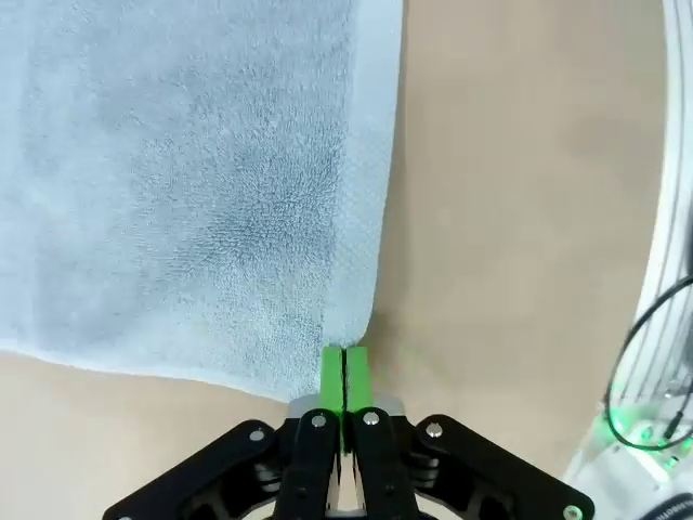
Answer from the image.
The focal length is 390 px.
Based on this photo, what's the distance between the spot at [54, 95] and the towel near [196, 184]? Answer in cm. Number only. Answer: 9.2
Based on this photo, what's the distance between the spot at [558, 146] and the spot at [465, 104]? Answer in cm. Number only. Answer: 4.6
Based on this photo, what's the distance between the spot at [462, 294] and the spot at [362, 20]? Answer in cm. Number only. Answer: 12.2
Based on this photo, what's the distance between the spot at [152, 111] and the spot at [7, 314]? Answer in cm. Number only. Answer: 15.6
What's the distance to the spot at [7, 314] from the camera position? Answer in cm. Number only. Answer: 17.1
What is the depth value of the spot at [462, 294]? Answer in cm. Number only. Answer: 16.7
